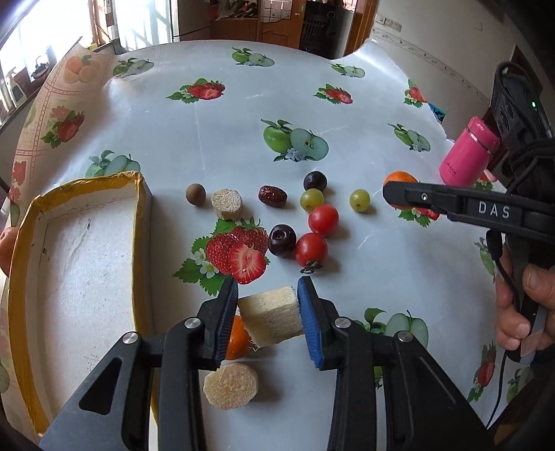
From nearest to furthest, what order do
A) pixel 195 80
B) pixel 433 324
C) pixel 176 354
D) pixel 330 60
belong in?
pixel 176 354 → pixel 433 324 → pixel 195 80 → pixel 330 60

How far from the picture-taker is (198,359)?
0.213 ft

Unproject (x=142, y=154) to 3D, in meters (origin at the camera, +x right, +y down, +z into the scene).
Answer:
(-0.160, -0.094, 0.230)

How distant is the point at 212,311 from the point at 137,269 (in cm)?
9.7

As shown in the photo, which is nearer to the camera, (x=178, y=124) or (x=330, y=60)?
(x=178, y=124)

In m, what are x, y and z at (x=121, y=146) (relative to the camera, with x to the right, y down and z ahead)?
(-0.199, -0.111, 0.228)

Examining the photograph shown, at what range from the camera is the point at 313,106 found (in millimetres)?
318

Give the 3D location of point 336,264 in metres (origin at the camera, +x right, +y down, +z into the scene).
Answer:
(0.067, 0.035, 0.195)

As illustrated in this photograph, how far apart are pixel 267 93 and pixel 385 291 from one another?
0.33 metres

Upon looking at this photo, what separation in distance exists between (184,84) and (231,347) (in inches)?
14.73

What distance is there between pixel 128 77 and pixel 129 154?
0.21 meters

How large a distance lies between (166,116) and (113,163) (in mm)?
99

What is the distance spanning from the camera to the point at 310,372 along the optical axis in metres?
0.14

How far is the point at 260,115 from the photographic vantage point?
28.0cm

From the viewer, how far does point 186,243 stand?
197 mm

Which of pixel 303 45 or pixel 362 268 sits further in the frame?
pixel 303 45

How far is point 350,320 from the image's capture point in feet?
0.26

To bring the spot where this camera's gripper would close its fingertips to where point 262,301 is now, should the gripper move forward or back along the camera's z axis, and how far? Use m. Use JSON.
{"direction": "back", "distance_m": 0.020}

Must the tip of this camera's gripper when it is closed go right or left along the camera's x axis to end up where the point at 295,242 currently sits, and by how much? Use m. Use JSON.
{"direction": "right", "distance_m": 0.025}

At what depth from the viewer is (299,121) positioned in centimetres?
29.3

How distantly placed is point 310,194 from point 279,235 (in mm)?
61

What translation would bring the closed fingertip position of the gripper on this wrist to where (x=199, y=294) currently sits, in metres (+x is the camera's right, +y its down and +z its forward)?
(-0.058, 0.024, 0.044)

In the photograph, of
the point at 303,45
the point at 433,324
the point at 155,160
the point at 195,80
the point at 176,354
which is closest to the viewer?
the point at 176,354

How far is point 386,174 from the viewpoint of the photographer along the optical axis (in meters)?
0.26

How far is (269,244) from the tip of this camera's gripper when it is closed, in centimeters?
6.1

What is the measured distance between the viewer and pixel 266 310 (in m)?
0.11

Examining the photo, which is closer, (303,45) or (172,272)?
(172,272)
